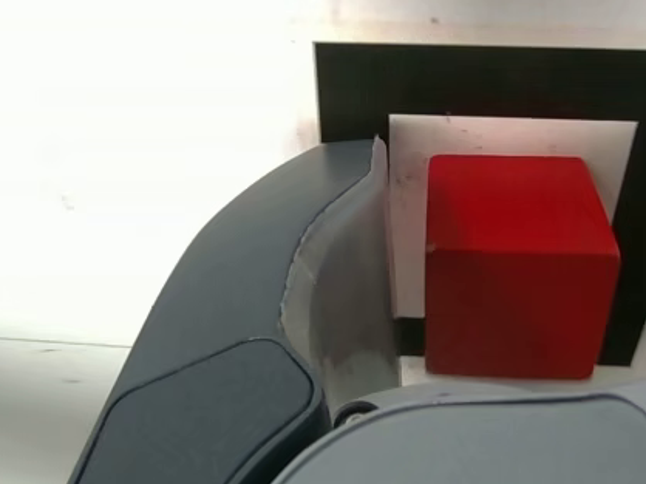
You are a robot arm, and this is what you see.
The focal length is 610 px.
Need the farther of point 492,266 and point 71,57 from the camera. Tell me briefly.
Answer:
Point 71,57 is farther.
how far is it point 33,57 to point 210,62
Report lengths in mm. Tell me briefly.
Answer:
I get 46 mm.
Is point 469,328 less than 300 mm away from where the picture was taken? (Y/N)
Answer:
Y
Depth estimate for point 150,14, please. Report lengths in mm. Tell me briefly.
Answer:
144 mm.
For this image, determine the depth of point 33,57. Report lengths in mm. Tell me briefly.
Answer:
About 156 mm.
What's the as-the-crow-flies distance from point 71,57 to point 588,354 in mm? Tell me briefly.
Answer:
The distance is about 144 mm.
